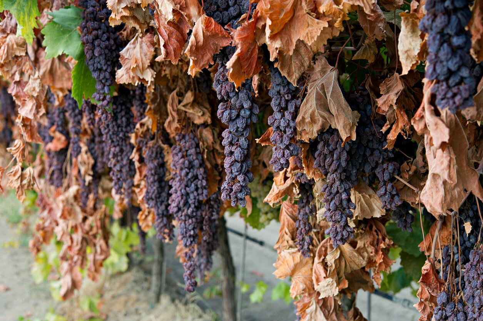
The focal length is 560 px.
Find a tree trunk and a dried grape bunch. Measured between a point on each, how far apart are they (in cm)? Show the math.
Tree trunk: pixel (157, 270), depth ≈ 232.7 cm
Dried grape bunch: pixel (189, 198), depth ≈ 106.7 cm
Difference in the image plane ≈ 45.7 cm
Depth difference = 232.7 - 106.7 = 126.0 cm
Total distance = √(difference in the image plane² + depth difference²) = √(45.7² + 126.0²) = 134.0 cm
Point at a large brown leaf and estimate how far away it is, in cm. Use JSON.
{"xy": [325, 105], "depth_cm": 81.3}
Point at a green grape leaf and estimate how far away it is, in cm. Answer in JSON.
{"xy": [63, 34], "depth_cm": 108.5}
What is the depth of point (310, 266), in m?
0.989
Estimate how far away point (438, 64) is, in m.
0.661
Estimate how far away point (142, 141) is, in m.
1.186
